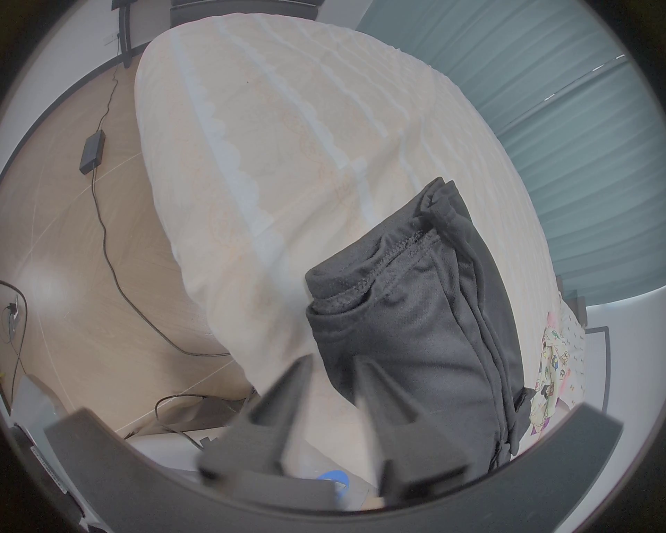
Is the camera more than 0.2 meters away from the surface at (249, 337)? (Y/N)
N.
Is the camera more than 0.2 meters away from the surface at (295, 103)? (Y/N)
N.
Is the camera more than 0.05 meters away from the surface at (218, 202)? (Y/N)
Y.
Is the camera more than 0.058 meters away from the surface at (225, 336)? (Y/N)
Y.
Is the camera more than 0.2 meters away from the surface at (267, 278)? (Y/N)
N.
Is the camera more than 0.07 meters away from the surface at (339, 180)? (Y/N)
Y.
Straight-line distance, the surface at (249, 337) to the surface at (473, 256)? (Unit: meters) No need to be exact.
0.20 meters.
